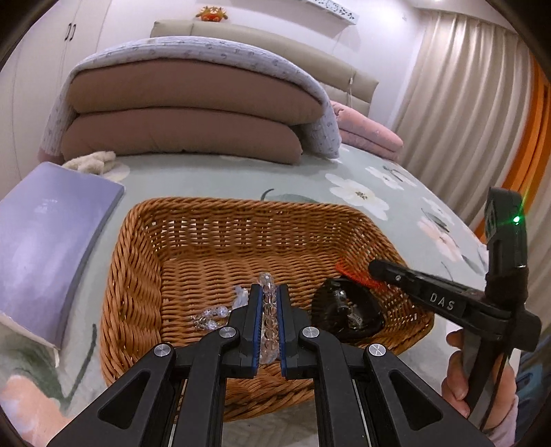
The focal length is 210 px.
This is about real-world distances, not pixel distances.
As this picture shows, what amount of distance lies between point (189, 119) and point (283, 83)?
0.245 metres

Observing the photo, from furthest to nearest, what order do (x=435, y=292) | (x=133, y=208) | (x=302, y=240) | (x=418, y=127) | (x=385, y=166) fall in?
(x=418, y=127)
(x=385, y=166)
(x=302, y=240)
(x=133, y=208)
(x=435, y=292)

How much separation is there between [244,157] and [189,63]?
27.6 cm

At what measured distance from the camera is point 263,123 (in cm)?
46.9

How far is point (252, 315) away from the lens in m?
0.092

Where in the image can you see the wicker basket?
(137, 275)

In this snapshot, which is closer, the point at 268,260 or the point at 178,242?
the point at 178,242

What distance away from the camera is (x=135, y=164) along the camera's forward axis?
0.355 metres

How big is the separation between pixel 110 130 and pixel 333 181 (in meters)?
0.565

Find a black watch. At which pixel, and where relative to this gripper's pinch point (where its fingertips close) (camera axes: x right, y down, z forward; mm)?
(346, 309), offset (61, 25, 26)

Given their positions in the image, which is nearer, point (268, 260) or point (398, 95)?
point (268, 260)

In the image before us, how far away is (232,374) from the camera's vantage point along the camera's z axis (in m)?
0.067

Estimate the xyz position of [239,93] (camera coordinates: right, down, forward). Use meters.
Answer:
(-0.071, -0.318, 0.394)

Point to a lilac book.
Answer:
(44, 254)

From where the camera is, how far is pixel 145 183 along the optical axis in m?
0.315

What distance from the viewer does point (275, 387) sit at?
0.321 feet

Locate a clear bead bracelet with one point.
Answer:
(268, 311)

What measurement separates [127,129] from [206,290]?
0.393 meters

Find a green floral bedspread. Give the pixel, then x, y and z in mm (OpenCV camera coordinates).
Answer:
(379,192), at (343, -135, 604)

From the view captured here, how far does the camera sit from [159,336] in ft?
0.464

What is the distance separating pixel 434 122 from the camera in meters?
1.322

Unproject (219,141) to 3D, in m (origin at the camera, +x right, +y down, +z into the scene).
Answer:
(-0.117, -0.212, 0.437)

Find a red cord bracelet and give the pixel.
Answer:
(365, 280)
